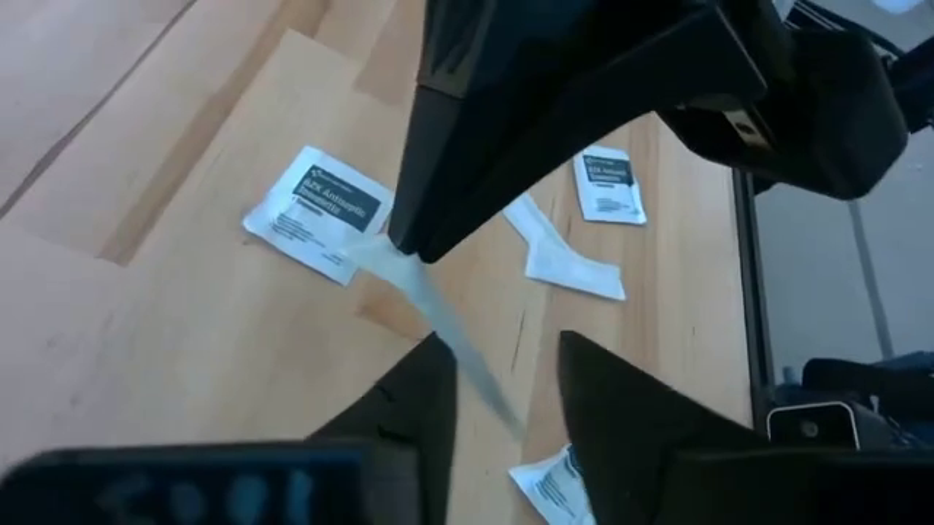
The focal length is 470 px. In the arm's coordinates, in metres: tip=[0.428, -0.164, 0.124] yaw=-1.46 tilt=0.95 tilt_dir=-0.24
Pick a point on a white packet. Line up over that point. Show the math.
White packet: pixel (326, 204)
Where the gripper would land: (385, 429)
Error right in the picture ≈ -0.040 m
Error up in the picture ≈ 0.097 m
Picture right, in the arm's axes = (cos(yaw), sin(yaw)) = (cos(-1.46), sin(-1.46)) = (0.111, -0.994)
Picture up, in the arm's axes = (-sin(yaw), cos(yaw)) = (0.994, 0.111)
Move = error right * picture right + error up * picture up = -0.040 * (0.111, -0.994) + 0.097 * (0.994, 0.111) = (0.092, 0.051) m
Target = tip + move = (0.428, -0.164) + (0.092, 0.051) = (0.520, -0.113) m
Length of the move = sqrt(0.092^2 + 0.051^2) = 0.105 m
Already lined up (within 0.02 m)? 0.105 >= 0.02, so no
